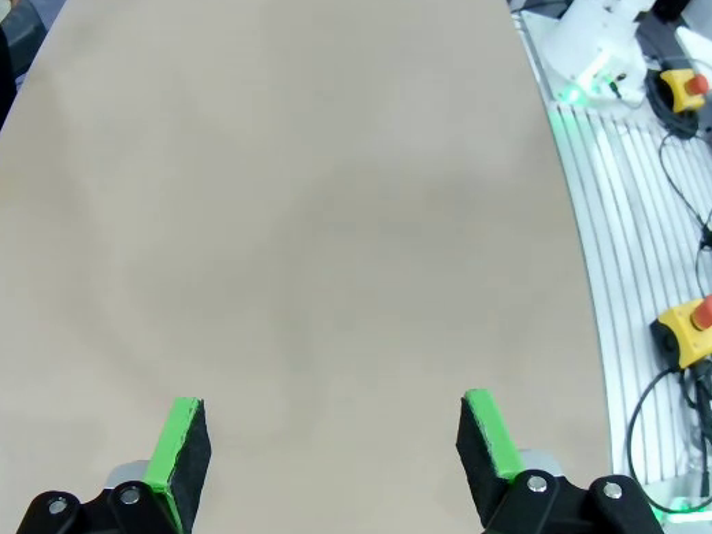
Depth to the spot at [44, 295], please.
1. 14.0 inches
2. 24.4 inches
1.
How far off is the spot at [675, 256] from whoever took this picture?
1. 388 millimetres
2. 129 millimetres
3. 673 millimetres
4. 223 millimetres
3.
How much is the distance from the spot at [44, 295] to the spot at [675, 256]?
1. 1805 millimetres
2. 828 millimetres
2.
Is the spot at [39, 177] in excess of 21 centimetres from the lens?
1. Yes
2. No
1.
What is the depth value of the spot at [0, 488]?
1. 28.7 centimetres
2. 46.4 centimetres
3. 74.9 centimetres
1.
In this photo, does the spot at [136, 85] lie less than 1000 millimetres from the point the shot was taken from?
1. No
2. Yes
2.
